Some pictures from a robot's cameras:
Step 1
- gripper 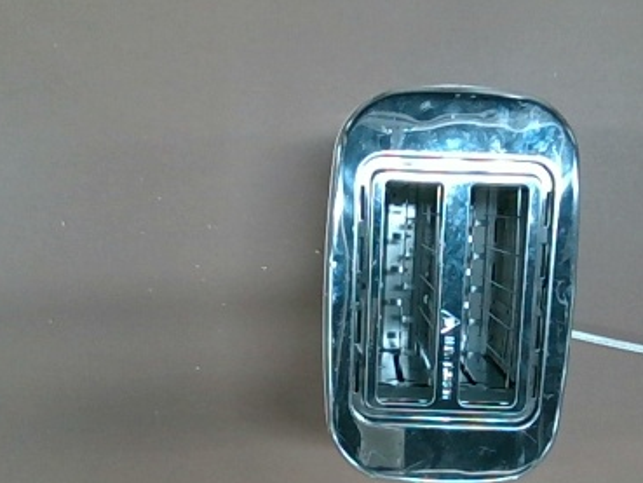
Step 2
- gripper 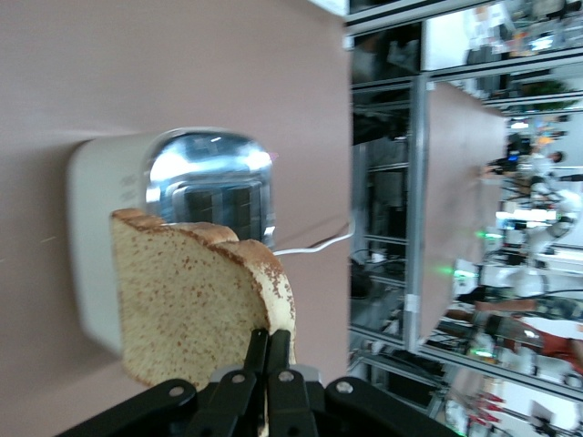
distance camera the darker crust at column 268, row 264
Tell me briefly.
That's 16.0 cm.

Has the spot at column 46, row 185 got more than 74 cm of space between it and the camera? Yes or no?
no

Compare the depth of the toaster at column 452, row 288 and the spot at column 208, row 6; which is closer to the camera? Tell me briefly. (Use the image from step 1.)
The toaster at column 452, row 288 is closest.

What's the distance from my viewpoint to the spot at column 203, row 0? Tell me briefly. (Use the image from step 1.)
Roughly 59.4 cm from the viewpoint.

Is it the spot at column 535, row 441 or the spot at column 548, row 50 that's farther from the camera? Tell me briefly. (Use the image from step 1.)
The spot at column 548, row 50, I'd say.

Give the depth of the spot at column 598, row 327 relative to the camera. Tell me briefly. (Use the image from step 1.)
Looks like 58.1 cm.

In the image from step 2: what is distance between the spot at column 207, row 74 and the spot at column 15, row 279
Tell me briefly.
It's about 36.6 cm.

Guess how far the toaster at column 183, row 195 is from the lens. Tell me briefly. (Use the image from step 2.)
About 30.5 cm.

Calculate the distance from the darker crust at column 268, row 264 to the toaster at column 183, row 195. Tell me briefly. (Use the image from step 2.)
My estimate is 17.2 cm.

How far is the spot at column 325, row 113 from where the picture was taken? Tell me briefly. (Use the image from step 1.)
59.0 cm.

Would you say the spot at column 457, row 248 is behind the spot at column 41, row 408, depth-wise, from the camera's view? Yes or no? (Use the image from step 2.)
yes

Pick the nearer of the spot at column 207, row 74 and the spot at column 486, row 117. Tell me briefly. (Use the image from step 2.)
The spot at column 207, row 74 is closest.

